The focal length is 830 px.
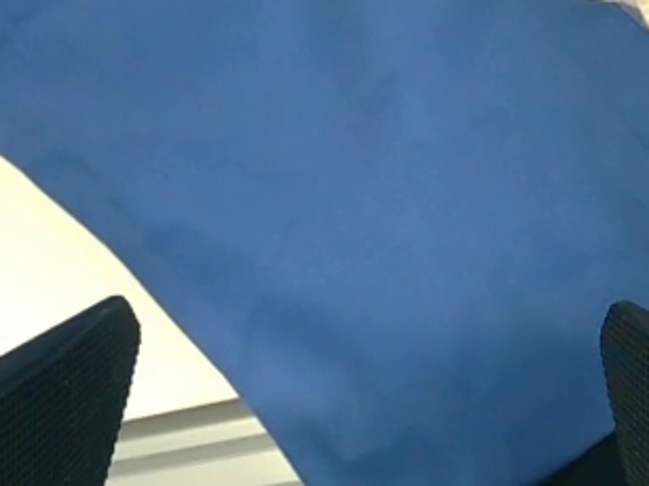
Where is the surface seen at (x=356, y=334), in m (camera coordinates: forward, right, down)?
(0.331, 0.013, 0.036)

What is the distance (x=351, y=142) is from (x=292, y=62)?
1.39 inches

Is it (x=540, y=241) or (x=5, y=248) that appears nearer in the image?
(x=540, y=241)

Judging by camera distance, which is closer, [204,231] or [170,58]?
[170,58]

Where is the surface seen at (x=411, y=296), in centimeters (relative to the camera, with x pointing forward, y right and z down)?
(32.1, 3.4, 2.1)

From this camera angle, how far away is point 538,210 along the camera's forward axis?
293 mm

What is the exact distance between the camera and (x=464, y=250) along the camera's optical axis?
0.307 meters

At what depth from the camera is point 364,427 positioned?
33.5 centimetres

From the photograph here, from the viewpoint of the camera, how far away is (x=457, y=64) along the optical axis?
0.891ft

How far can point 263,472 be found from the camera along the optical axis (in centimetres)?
38.9

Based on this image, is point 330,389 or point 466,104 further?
point 330,389

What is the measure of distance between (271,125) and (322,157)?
0.021m

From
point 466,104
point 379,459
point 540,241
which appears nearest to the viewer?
point 466,104

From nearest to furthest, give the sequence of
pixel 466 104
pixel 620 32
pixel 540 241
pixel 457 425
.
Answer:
pixel 620 32 → pixel 466 104 → pixel 540 241 → pixel 457 425

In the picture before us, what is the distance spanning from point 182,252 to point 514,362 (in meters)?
0.138

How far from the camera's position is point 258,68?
28.5 centimetres

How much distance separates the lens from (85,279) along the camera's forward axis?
0.354 meters

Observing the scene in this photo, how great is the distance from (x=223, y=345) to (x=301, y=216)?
0.208 feet

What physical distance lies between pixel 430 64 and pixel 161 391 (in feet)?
0.644

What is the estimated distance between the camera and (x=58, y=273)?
0.355 metres

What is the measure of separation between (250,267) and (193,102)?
6.8 cm

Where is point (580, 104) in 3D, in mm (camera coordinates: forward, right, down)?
(270, 86, -47)

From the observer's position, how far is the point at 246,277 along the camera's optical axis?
12.84 inches
